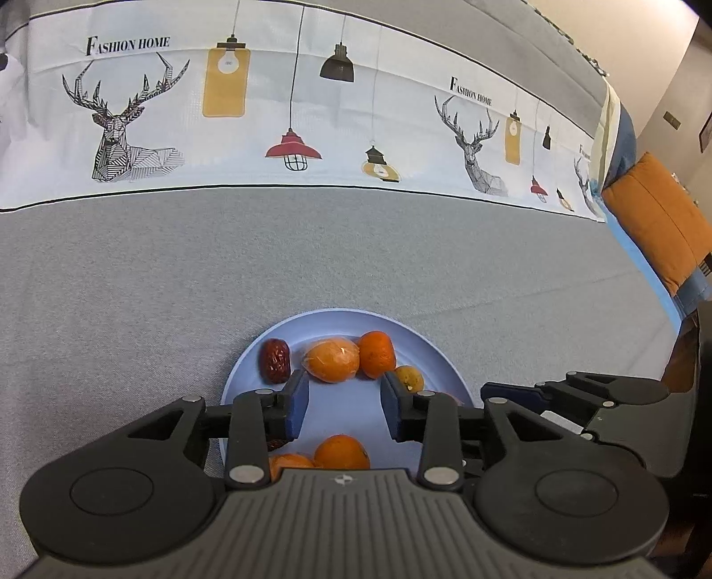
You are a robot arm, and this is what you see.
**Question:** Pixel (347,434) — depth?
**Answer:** 23.4 cm

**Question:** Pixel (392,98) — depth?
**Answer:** 48.5 cm

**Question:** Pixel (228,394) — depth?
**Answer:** 20.1 cm

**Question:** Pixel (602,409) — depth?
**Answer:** 13.4 cm

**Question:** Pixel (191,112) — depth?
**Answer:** 36.4 cm

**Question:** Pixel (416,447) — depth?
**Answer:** 24.1 cm

